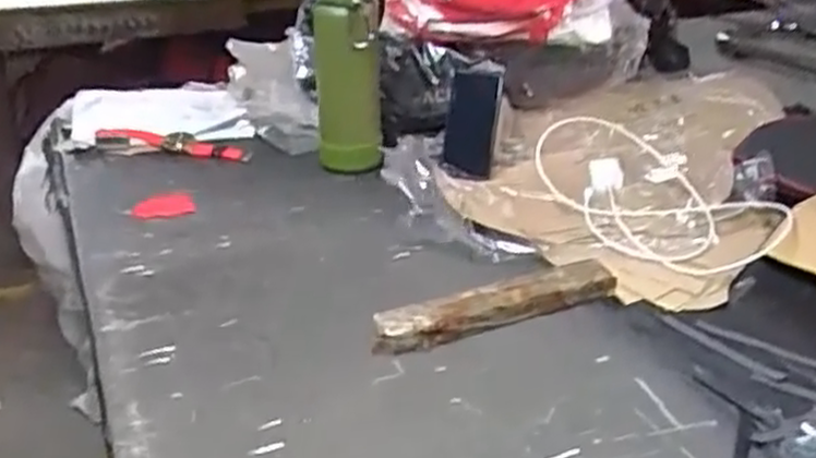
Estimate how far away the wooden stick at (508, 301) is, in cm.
89.5
